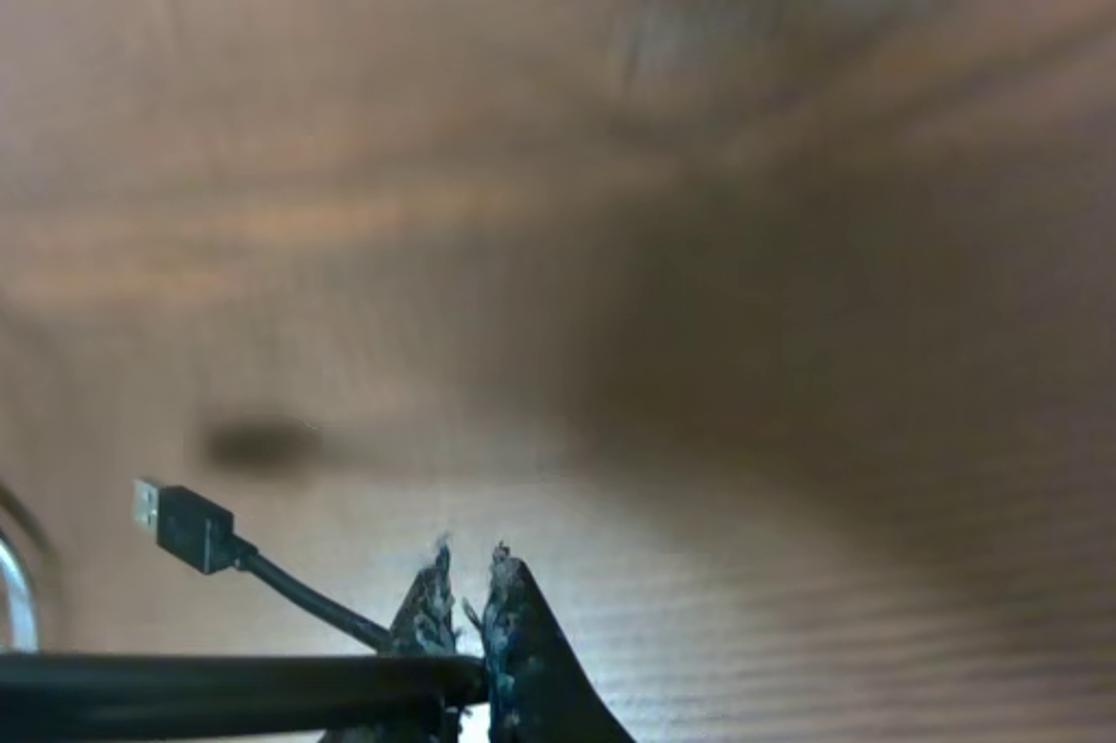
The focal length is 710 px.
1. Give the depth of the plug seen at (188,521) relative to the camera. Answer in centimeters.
Approximately 20.4 centimeters.
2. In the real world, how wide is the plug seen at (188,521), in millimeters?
Approximately 19 millimeters.
